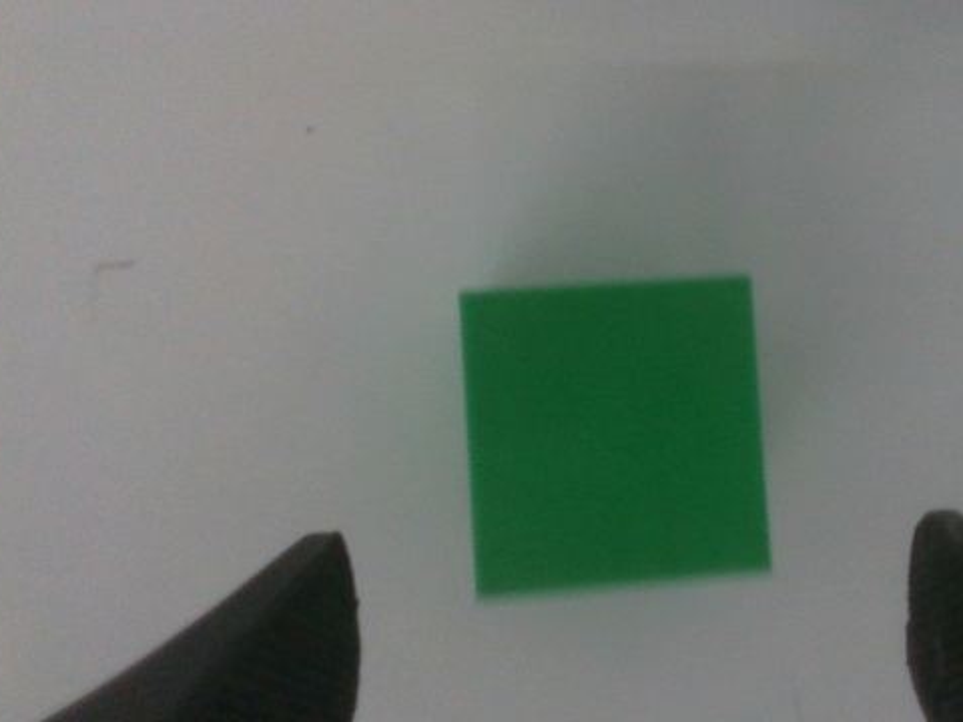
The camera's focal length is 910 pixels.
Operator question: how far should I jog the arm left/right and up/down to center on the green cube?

Left: 4 mm, then up: 6 mm.

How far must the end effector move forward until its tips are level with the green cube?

38 mm.

